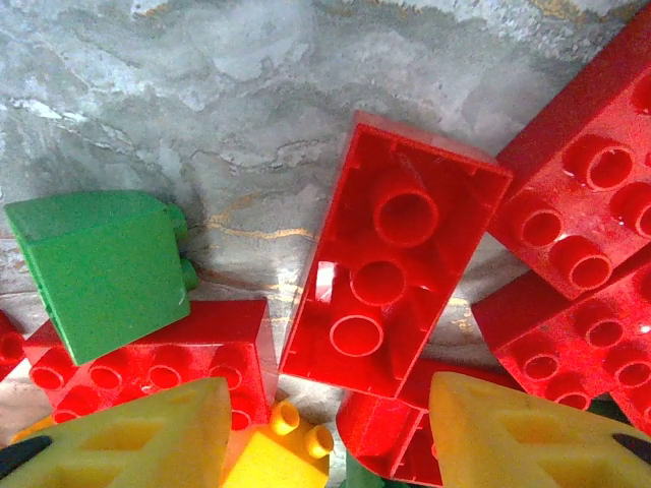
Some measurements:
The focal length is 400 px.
Range to the green wedge-shaped brick at (102, 264) (inches)?
Roughly 3.4 inches.
Where along the depth axis is the upturned red brick at (392, 259), counting from the camera (inches)?
The camera is 3.4 inches from the upturned red brick at (392, 259).
Give the depth of the point at (93, 312) relative to the camera. Answer in inches.
Its depth is about 3.5 inches.
Quick sanity check: the point at (390, 115) more than 2 inches out from the camera? True or false?
true
Of the point at (593, 192) and the point at (162, 350), is the latter farther from the camera? True or false?
true
How much is the distance from the green wedge-shaped brick at (102, 264) to the point at (390, 115) (inches)?
About 2.9 inches apart.
